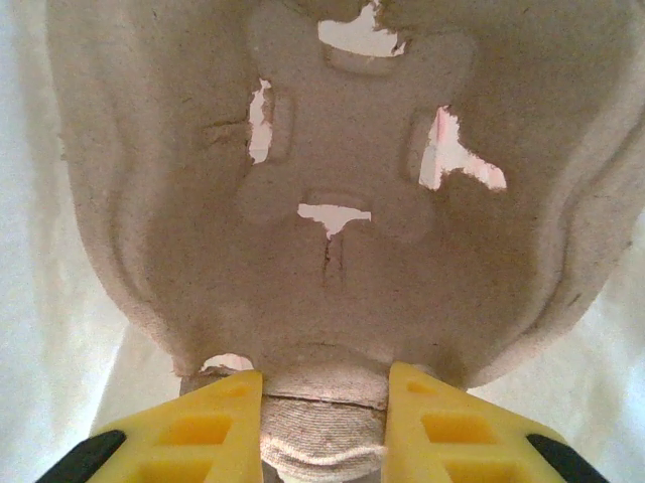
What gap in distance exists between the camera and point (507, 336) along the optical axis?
0.091m

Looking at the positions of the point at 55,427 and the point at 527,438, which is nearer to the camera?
the point at 527,438

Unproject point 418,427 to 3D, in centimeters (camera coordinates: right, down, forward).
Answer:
(1.7, 3.1, 6.6)

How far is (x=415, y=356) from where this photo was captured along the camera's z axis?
9.8cm

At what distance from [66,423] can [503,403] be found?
281 millimetres

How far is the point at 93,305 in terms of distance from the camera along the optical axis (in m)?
0.226

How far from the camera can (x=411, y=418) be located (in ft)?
0.224

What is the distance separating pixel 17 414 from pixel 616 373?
378mm

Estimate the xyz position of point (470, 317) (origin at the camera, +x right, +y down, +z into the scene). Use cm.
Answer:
(3.8, 1.9, 9.8)

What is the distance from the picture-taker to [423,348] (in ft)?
0.324

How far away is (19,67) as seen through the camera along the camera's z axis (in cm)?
18.4

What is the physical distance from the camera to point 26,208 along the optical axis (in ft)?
0.679

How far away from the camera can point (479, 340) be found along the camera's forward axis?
0.094 meters

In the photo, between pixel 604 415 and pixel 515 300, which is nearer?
pixel 515 300

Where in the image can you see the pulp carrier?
(333,201)

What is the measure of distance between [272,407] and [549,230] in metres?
0.073

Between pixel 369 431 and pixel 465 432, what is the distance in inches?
0.86

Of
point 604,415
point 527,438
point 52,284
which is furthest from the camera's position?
point 604,415
